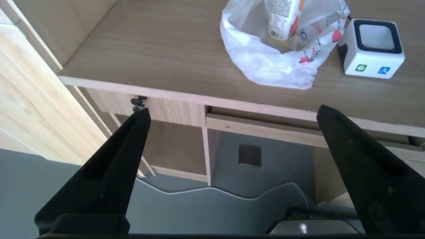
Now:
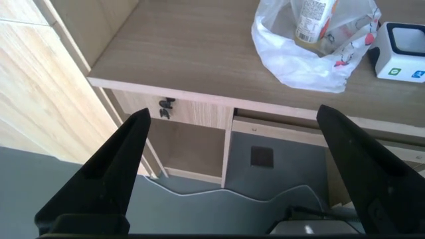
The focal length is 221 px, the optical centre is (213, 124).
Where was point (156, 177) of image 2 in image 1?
[143, 176]
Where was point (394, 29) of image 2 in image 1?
[361, 26]
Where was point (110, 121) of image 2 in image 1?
[88, 119]
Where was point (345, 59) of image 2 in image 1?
[310, 55]
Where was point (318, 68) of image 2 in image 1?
[280, 64]
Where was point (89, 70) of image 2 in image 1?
[61, 69]
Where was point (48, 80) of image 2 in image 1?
[22, 79]
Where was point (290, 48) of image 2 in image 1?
[256, 45]
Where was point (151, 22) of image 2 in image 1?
[127, 21]
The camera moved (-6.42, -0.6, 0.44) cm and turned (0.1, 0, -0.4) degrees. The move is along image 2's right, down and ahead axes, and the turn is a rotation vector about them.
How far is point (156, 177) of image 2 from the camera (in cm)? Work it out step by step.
Same point in image 1: (143, 176)
Lens distortion: small
Without the rotation = (143, 176) rotated by (-0.1, 0, 0.4) degrees = (143, 176)
Parallax in x = 143 - 156 = -13 px
Pixels from centre = 143 - 213 = -70 px
Depth = (focal length * move right - pixels from centre * move ahead) / parallax = (221 * (-6.42) - (-70) * 0.44) / (-13) = (-1418.82 - (-30.8)) / (-13) = -1388.02 / (-13) = 106.8 cm
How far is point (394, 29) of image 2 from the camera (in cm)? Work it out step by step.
Same point in image 1: (361, 26)
Lens distortion: small
Without the rotation = (361, 26) rotated by (-0.1, 0, 0.4) degrees = (362, 27)
Parallax in x = 362 - 394 = -32 px
Pixels from centre = 362 - 213 = 149 px
Depth = (focal length * move right - pixels from centre * move ahead) / parallax = (221 * (-6.42) - 149 * 0.44) / (-32) = (-1418.82 - 65.56) / (-32) = -1484.38 / (-32) = 46.4 cm
